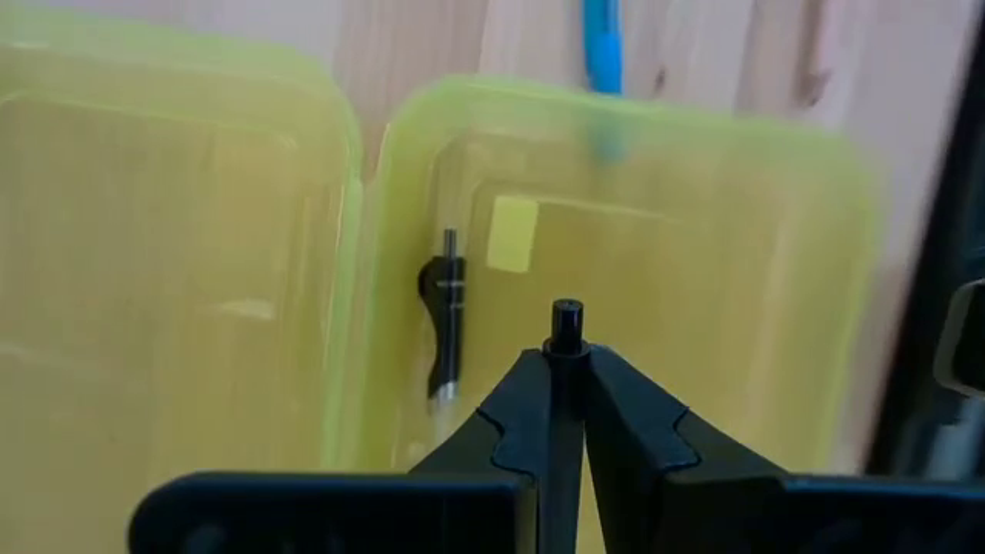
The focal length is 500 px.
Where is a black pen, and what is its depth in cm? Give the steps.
Position in the image: (447, 316)
Opposite edges: (441, 254), (441, 414)
Apparent size = 414 - 254 = 160 px
True size ≈ 5.6 cm
Depth = focal length × true size / apparent size = 500 × 5.6 / 160 = 17.5 cm
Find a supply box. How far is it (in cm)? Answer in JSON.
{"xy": [664, 231], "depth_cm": 17.8}
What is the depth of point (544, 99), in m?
0.166
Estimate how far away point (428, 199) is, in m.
0.167
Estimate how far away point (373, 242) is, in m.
0.167
